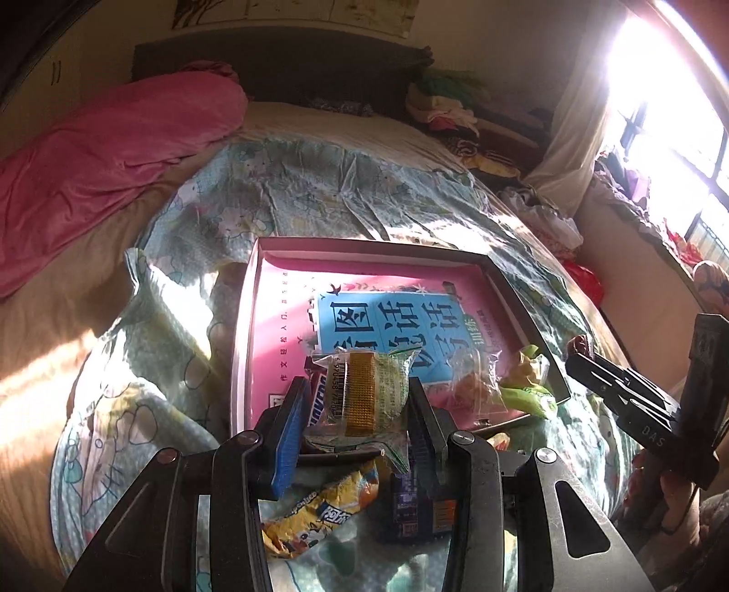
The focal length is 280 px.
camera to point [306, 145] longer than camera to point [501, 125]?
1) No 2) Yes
1
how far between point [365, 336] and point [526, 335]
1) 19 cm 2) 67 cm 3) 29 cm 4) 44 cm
1
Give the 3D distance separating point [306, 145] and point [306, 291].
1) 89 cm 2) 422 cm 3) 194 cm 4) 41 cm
4
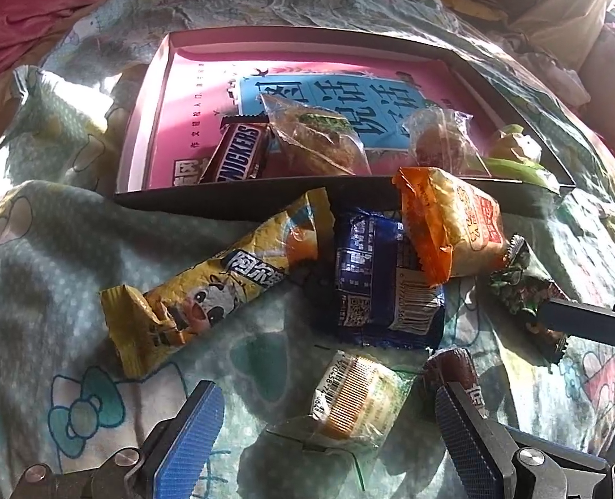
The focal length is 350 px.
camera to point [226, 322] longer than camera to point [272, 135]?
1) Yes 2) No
2
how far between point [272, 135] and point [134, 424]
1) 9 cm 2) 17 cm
2
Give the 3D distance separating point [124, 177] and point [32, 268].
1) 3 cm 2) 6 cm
2
